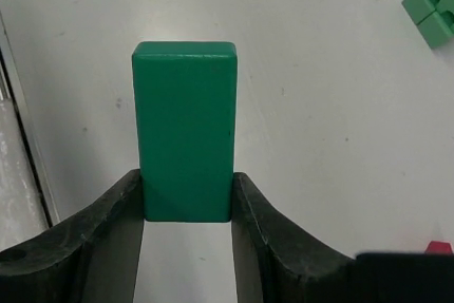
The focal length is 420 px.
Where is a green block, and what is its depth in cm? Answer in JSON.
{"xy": [184, 80], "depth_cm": 12.0}
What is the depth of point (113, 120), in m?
0.396
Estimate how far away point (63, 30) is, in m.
0.413
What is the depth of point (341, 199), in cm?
39.2
